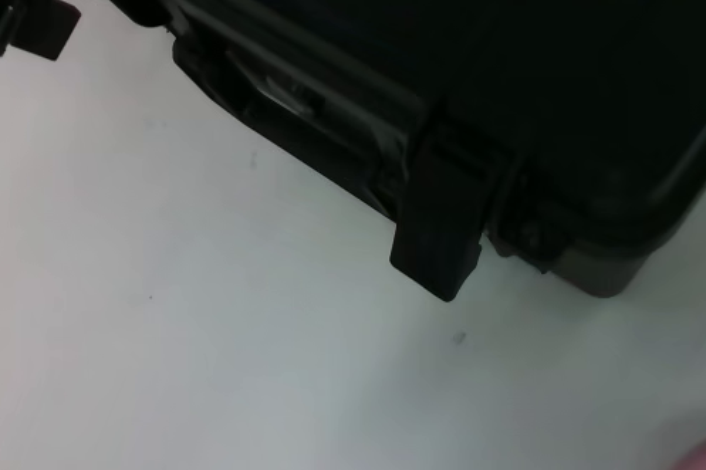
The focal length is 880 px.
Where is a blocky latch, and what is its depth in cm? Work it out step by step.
Location: (438, 222)
Edges: (403, 194), (485, 222)
Span in pixels = √((485 - 403)² + (222 - 194)²) = 87 px
Actual span ≈ 2.4 cm
Distance = focal length × actual span / span in pixels = 880 × 2.4 / 87 = 24.3 cm
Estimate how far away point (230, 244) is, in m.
0.368
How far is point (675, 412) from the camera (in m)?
0.311
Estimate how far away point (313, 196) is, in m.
0.364
